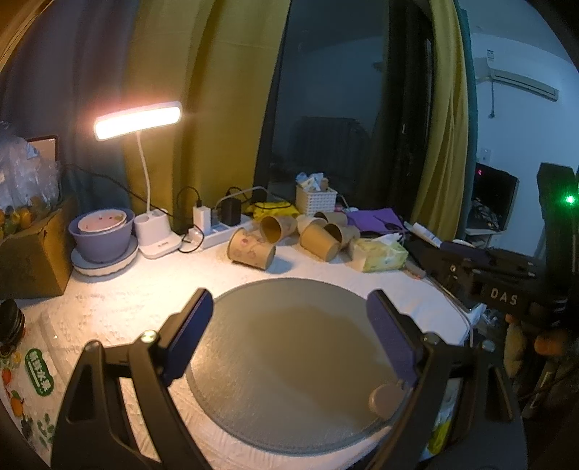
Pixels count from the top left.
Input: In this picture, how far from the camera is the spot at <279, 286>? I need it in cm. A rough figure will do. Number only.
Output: 40
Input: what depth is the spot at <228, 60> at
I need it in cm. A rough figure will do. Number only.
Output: 38
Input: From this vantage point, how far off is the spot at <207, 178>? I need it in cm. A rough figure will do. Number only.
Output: 52
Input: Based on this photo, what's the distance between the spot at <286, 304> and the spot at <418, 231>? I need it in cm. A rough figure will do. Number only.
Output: 47
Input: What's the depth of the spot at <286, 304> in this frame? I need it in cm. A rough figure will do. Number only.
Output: 36
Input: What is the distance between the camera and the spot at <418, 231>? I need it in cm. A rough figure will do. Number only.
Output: 58
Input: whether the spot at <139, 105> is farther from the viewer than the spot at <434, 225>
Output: no
